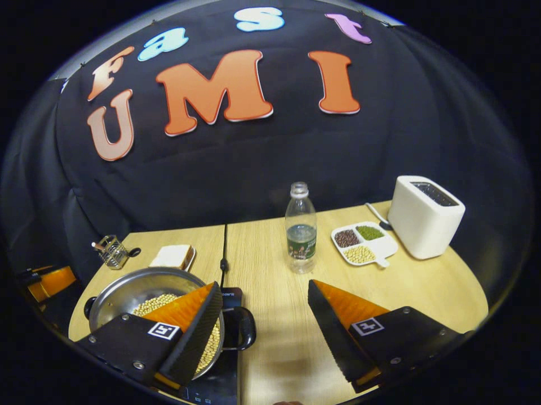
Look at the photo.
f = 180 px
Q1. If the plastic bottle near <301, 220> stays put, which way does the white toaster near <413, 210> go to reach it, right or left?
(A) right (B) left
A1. B

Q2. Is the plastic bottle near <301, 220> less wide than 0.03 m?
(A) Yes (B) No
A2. B

